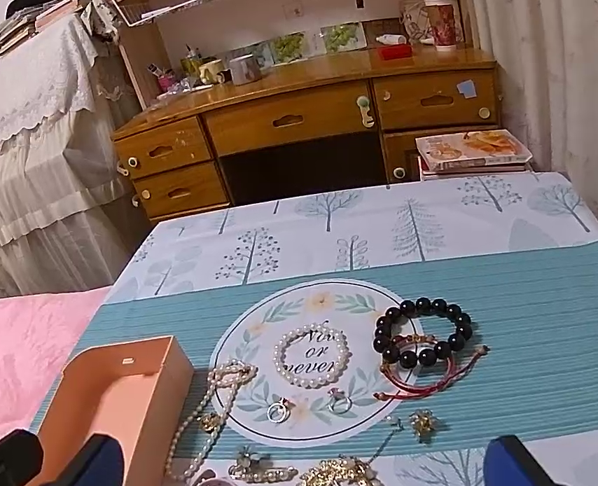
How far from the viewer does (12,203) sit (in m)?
1.405

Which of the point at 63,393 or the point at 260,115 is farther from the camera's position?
the point at 260,115

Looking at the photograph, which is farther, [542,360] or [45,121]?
[45,121]

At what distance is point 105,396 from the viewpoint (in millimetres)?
387

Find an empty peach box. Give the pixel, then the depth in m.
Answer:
(114, 419), 0.359 m

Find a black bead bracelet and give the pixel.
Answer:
(422,333)

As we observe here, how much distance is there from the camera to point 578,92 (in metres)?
0.536

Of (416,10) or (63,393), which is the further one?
(416,10)

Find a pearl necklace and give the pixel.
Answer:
(198, 426)

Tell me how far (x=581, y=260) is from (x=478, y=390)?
20.8 centimetres

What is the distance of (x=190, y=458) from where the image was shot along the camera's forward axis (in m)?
0.308

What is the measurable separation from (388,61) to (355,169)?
1.130ft

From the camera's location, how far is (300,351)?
1.251 feet

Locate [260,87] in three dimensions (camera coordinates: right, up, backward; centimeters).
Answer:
(-11.1, 45.8, -119.9)

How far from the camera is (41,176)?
1320 millimetres

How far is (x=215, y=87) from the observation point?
142.8 centimetres

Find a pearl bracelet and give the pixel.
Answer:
[311,358]

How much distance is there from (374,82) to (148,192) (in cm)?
81.4

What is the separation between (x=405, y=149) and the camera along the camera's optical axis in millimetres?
1140

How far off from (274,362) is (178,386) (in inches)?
3.57

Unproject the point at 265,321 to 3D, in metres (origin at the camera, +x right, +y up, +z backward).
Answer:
(-0.035, -0.080, -0.430)
